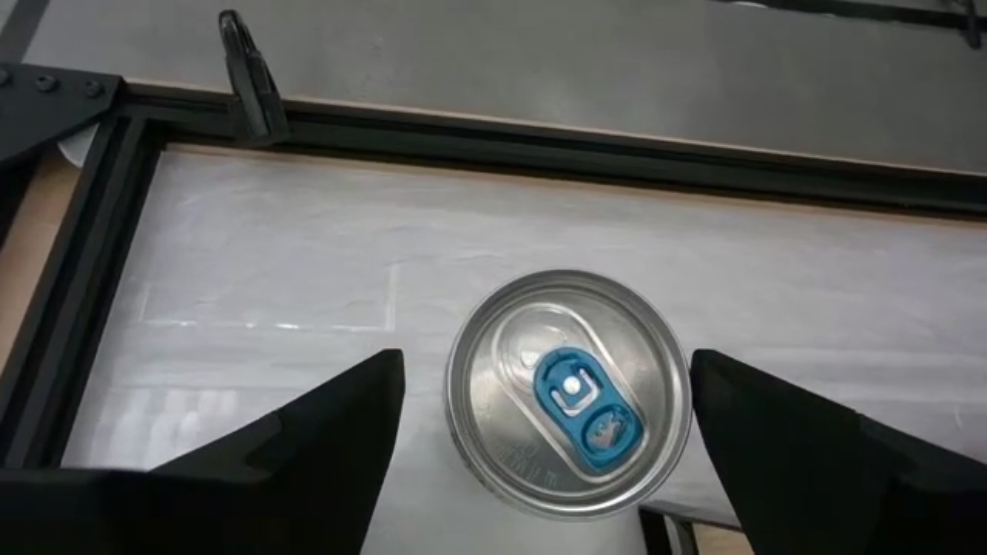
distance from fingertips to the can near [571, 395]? About 11 mm.
